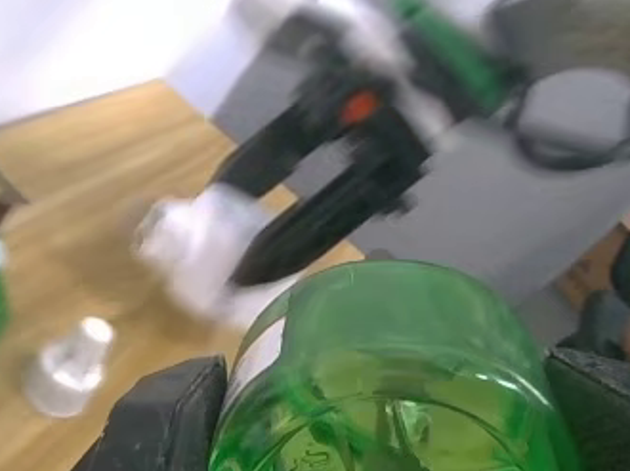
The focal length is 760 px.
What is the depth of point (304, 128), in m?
0.31
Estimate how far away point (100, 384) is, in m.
0.31
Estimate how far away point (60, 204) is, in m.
0.38
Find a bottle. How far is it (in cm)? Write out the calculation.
Location: (388, 452)
Edge pixels: (210, 464), (570, 440)
Size in pixels = √((570 - 210)² + (464 - 440)²) = 361 px
Real size ≈ 4.1 cm
Distance = focal length × real size / size in pixels = 760 × 4.1 / 361 = 8.6 cm
